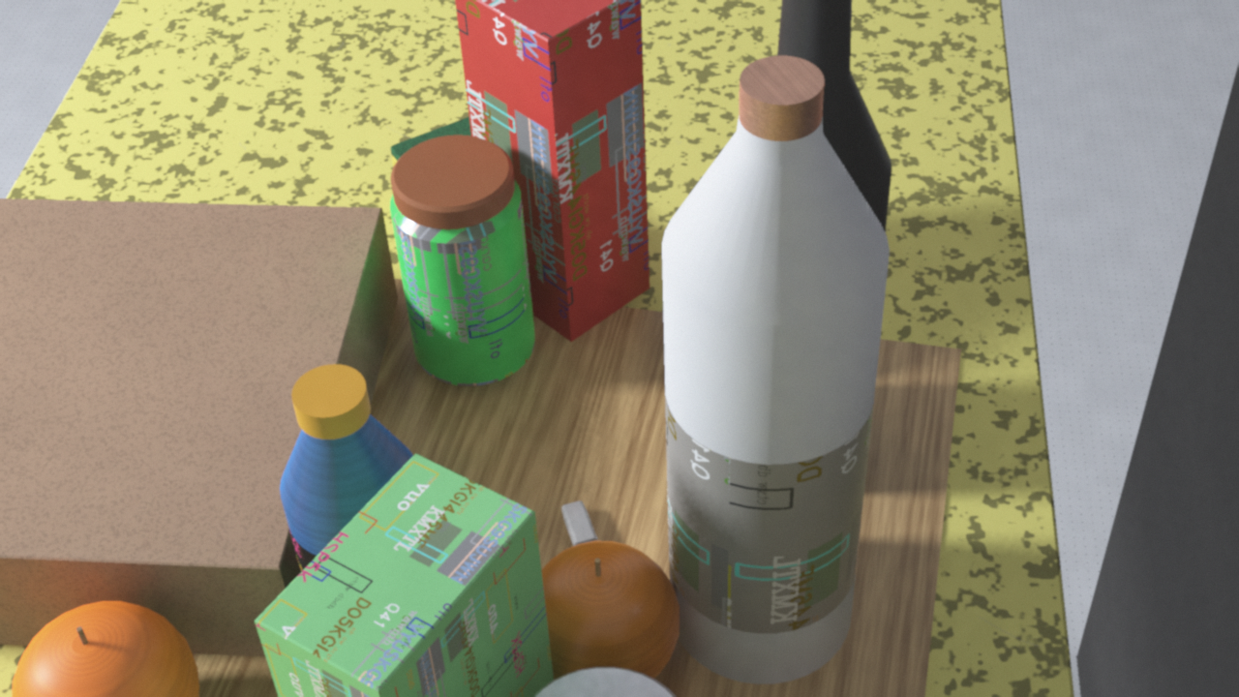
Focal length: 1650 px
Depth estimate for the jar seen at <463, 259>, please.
84.7 cm.

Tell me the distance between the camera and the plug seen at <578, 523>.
83.6 cm.

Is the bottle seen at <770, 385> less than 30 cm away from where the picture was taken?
No.

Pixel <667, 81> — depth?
112.1 cm.

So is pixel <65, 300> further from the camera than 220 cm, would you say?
No.

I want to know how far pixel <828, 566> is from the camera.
72.4 cm.

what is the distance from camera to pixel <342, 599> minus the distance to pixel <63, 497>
-16.4 cm.

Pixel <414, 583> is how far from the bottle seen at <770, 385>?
15.4 cm.

